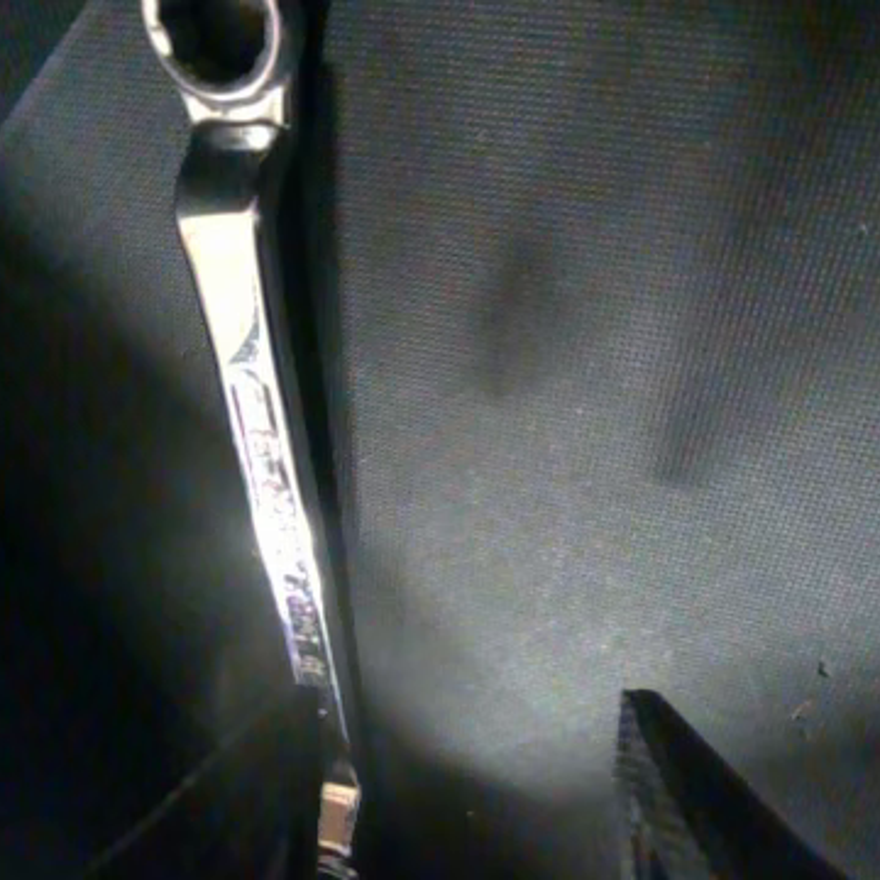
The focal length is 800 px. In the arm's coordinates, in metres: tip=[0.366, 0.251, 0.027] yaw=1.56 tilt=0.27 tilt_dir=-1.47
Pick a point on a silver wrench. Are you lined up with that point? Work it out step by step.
Silver wrench: pixel (226, 40)
Where the gripper would land: (524, 569)
Error right in the image ≈ -0.039 m
Error up in the image ≈ 0.075 m
Image right, in the arm's axes = (cos(yaw), sin(yaw)) = (cos(1.56), sin(1.56)) = (0.011, 1.000)
Image up, in the arm's axes = (-sin(yaw), cos(yaw)) = (-1.000, 0.011)
Move = error right × image right + error up × image up = -0.039 × (0.011, 1.000) + 0.075 × (-1.000, 0.011) = (-0.075, -0.038) m
New position = tip + move = (0.366, 0.251) + (-0.075, -0.038) = (0.291, 0.213) m
Length of the move = √((-0.075)² + (-0.038)²) = 0.084 m
Lined up (within 0.02 m)? 0.084 ≥ 0.02, so no
